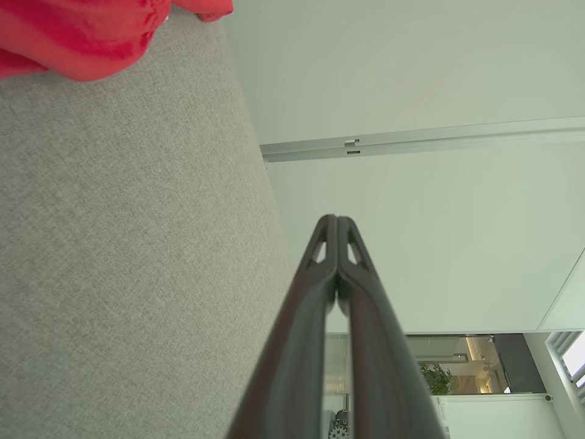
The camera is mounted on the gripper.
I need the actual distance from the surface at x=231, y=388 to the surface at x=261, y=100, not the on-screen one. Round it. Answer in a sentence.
The straight-line distance between the surface at x=231, y=388 and the surface at x=261, y=100 is 0.58 m.

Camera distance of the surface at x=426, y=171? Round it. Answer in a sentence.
Seen from the camera, the surface at x=426, y=171 lies at a depth of 0.75 m.

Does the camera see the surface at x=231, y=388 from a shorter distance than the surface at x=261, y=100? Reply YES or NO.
YES.

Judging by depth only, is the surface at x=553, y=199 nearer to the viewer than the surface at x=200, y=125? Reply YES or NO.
NO.

